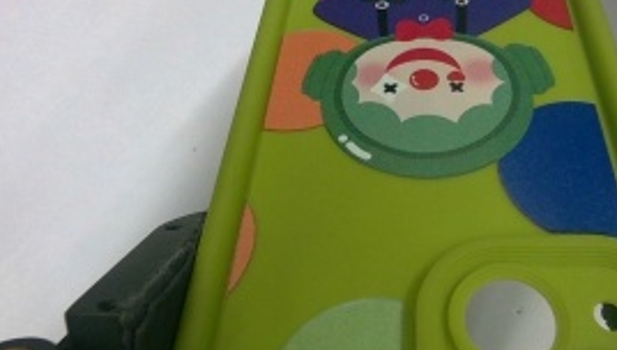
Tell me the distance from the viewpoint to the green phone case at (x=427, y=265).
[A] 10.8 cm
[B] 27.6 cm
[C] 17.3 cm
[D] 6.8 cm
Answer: D
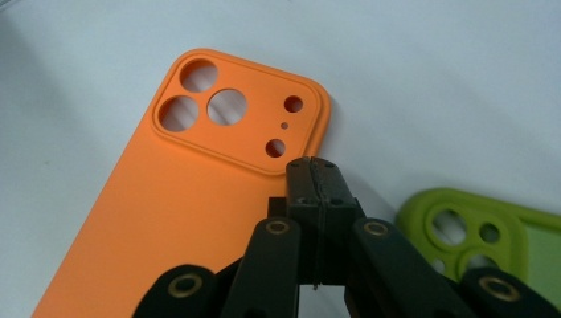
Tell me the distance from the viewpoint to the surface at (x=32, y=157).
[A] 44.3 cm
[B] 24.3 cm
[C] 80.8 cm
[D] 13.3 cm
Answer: D
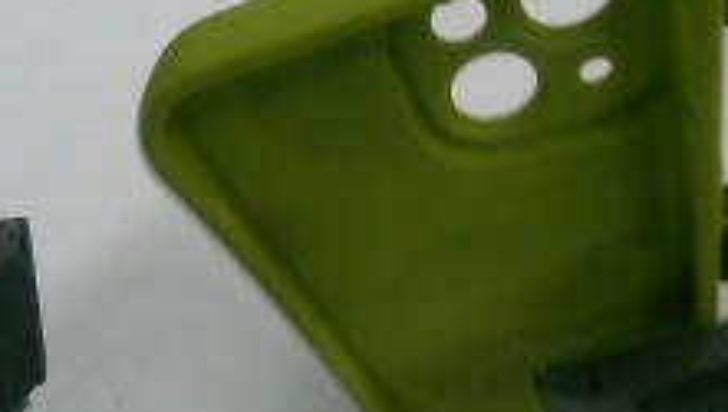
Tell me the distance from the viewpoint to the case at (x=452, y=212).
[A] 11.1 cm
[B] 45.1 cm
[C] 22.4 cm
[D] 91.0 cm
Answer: A
